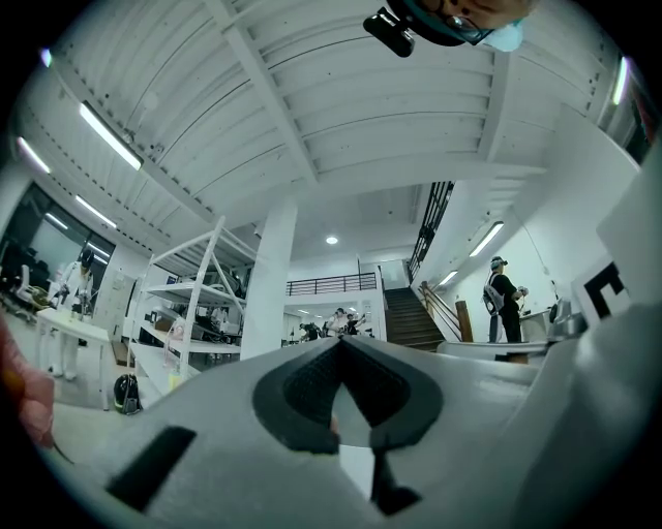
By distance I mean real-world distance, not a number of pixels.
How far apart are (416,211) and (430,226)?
9.828 feet

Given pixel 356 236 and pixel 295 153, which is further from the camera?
pixel 356 236

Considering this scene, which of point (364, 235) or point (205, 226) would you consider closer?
point (205, 226)

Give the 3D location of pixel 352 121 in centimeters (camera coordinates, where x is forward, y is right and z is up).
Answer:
(120.1, 16.3, 136.4)

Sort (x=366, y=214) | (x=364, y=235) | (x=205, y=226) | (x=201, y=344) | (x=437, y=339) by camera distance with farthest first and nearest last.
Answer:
(x=364, y=235)
(x=366, y=214)
(x=437, y=339)
(x=205, y=226)
(x=201, y=344)

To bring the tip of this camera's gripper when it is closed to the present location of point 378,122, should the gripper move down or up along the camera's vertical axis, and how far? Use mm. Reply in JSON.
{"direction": "up", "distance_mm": 1420}

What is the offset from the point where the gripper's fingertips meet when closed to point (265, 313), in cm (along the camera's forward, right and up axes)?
(106.9, -58.1, -37.3)

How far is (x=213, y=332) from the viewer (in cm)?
123.1

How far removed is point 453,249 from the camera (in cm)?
308.6

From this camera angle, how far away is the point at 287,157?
1551 mm

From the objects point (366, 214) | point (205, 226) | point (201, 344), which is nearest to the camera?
point (201, 344)

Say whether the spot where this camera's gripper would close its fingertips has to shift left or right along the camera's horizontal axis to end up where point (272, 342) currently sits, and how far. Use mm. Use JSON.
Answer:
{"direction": "left", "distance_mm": 518}

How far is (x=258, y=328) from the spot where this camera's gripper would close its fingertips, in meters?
1.266

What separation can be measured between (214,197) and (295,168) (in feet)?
4.645

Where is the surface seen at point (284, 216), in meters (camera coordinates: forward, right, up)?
(1.644, -0.557, 0.504)

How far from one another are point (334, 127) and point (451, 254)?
12.257ft

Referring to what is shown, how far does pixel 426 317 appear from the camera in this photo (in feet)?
12.812

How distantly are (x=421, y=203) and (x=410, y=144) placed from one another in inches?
211.60

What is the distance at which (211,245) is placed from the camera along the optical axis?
3.252 ft

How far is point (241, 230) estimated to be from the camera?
5.197 meters

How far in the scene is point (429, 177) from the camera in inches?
56.37

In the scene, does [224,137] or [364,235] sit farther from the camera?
[364,235]

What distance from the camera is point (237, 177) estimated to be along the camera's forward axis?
67.49 inches

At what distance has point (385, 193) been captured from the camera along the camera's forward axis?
5406mm

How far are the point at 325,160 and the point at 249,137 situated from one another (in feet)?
2.882

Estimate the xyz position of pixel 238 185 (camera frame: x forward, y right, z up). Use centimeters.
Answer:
(183.1, -134.2, 106.1)

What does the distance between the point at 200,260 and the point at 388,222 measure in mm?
6990
